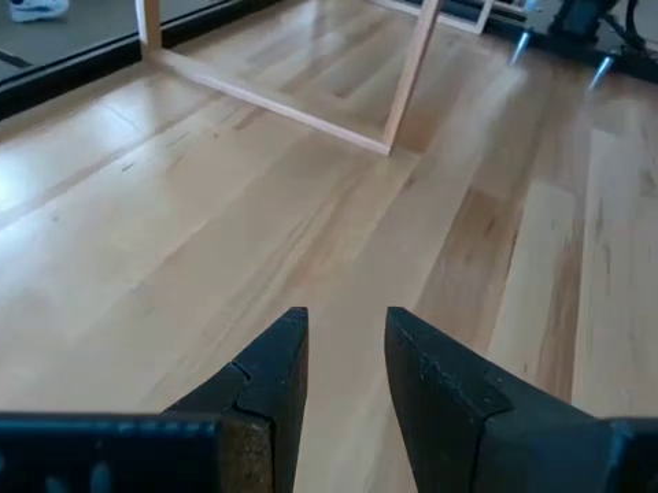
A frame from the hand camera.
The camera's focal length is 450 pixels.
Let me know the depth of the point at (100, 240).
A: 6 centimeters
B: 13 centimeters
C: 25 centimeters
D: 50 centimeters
C: 25 centimeters
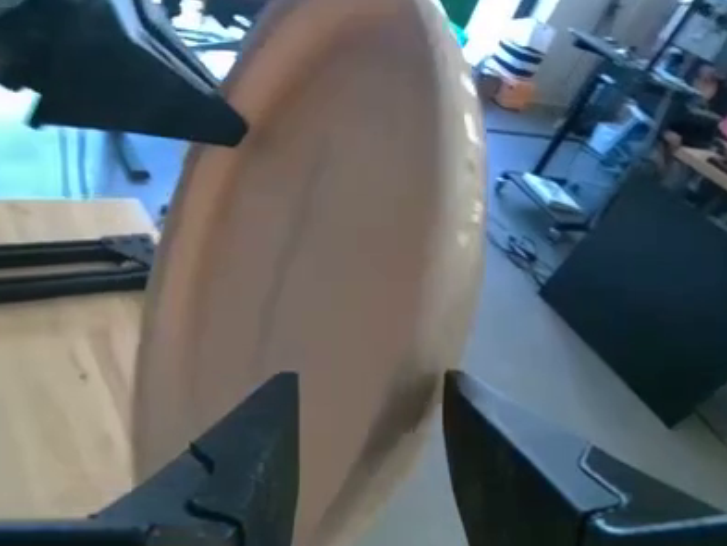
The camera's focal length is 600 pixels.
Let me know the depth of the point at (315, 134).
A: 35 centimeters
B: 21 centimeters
B: 21 centimeters
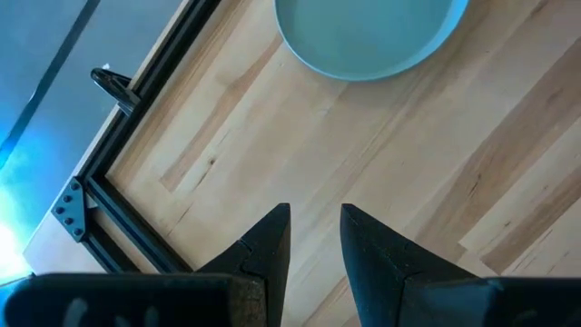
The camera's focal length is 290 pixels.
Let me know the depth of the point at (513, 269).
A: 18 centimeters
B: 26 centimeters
B: 26 centimeters
